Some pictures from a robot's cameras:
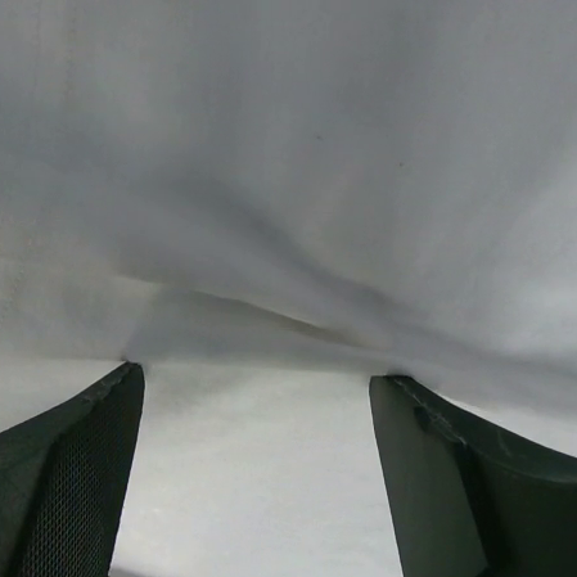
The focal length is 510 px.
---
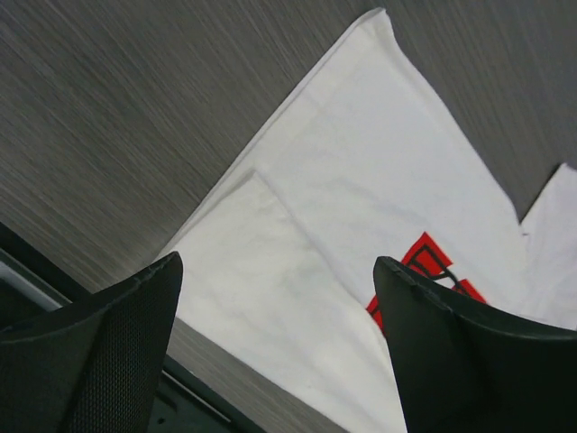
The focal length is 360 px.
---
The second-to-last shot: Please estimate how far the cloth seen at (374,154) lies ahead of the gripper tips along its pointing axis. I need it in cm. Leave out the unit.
1.6
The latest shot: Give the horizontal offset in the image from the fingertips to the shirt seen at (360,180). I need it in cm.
8.1 right
